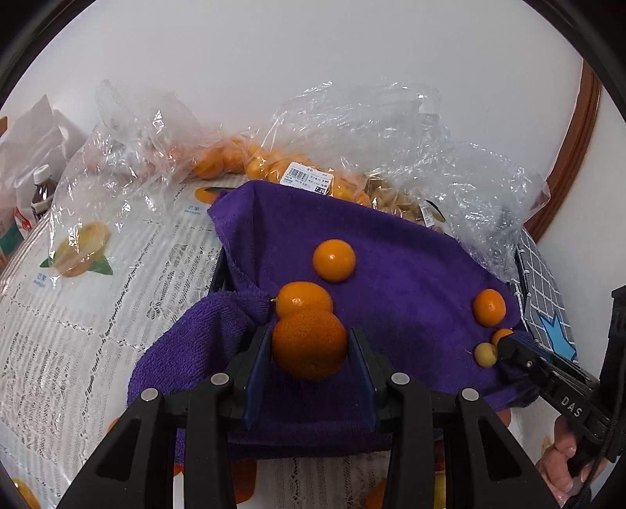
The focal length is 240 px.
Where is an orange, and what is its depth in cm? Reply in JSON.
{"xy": [309, 340], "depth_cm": 10.7}
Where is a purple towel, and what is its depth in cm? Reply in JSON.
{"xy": [414, 285], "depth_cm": 23.0}
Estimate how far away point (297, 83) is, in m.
0.281
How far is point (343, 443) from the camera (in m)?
0.090
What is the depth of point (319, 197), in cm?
23.0
